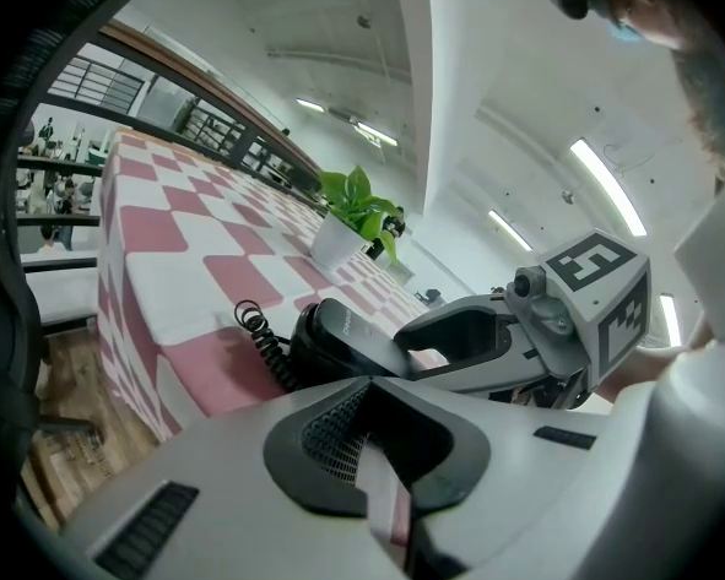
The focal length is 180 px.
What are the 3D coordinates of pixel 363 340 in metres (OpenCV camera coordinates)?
(0.001, 0.035, 0.126)

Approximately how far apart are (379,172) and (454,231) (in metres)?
2.60

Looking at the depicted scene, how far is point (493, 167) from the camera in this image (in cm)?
262.8

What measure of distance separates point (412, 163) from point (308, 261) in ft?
17.38

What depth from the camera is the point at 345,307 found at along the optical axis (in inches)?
5.84

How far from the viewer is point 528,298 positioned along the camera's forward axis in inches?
4.47

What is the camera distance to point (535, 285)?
0.359 feet

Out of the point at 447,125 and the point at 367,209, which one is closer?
the point at 367,209

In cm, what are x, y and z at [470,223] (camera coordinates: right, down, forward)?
(280.4, -172.0, 421.9)

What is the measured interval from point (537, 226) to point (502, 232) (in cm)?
103.8

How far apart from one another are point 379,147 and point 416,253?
300.2 centimetres

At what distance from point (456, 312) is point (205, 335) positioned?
202 mm

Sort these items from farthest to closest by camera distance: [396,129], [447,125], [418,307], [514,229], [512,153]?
1. [396,129]
2. [514,229]
3. [512,153]
4. [447,125]
5. [418,307]

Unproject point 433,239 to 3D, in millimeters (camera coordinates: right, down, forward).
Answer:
(1853, -1312, 4528)

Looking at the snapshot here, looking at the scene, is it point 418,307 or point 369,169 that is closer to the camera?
point 418,307

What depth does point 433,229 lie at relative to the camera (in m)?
4.49

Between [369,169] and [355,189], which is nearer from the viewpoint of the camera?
[355,189]

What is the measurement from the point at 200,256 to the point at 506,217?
16.989 ft

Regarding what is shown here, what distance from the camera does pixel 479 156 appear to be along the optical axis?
104.95 inches

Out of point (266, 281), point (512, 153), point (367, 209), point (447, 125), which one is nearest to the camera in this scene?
point (266, 281)

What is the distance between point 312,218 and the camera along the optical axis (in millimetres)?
784

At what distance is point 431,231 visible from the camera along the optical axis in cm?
451.0

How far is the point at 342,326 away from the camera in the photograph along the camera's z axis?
0.402 ft
